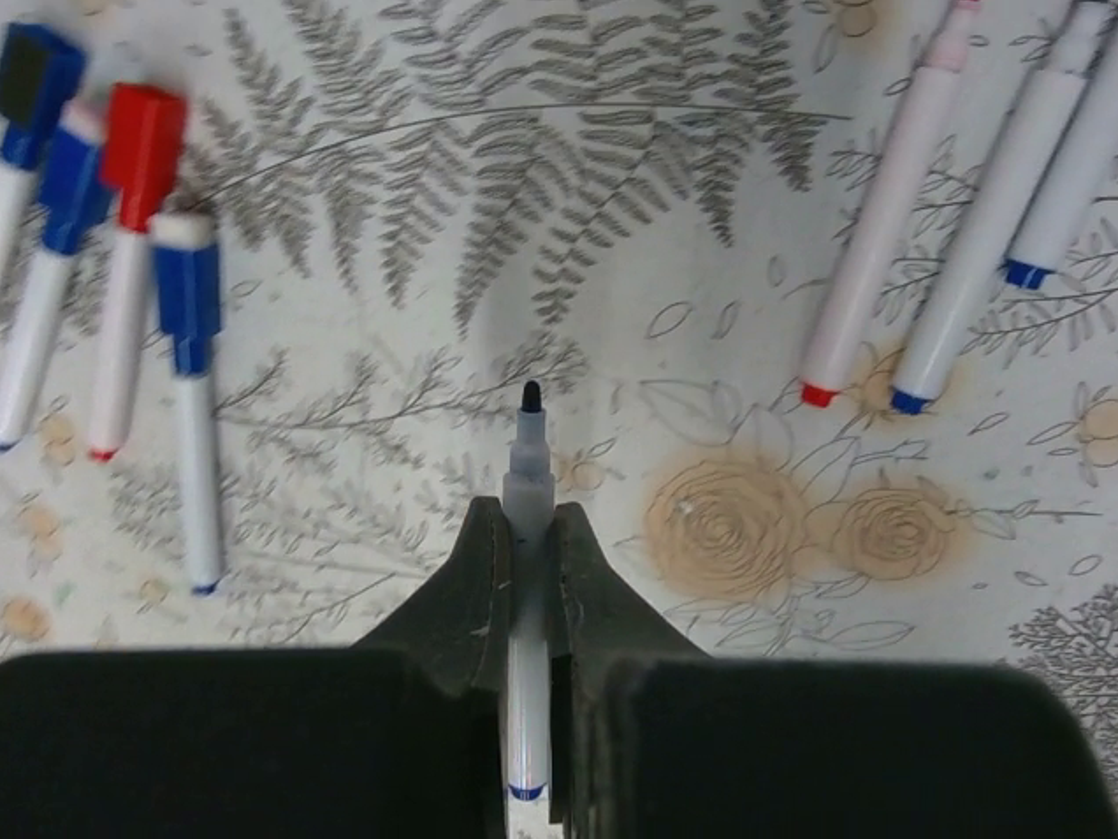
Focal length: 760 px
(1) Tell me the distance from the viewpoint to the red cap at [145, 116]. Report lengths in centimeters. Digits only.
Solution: 17.4
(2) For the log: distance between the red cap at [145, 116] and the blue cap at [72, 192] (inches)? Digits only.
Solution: 1.2
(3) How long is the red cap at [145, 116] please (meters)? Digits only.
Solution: 0.034
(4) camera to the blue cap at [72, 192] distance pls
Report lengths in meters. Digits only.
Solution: 0.185
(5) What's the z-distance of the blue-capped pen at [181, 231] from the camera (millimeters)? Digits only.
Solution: 185
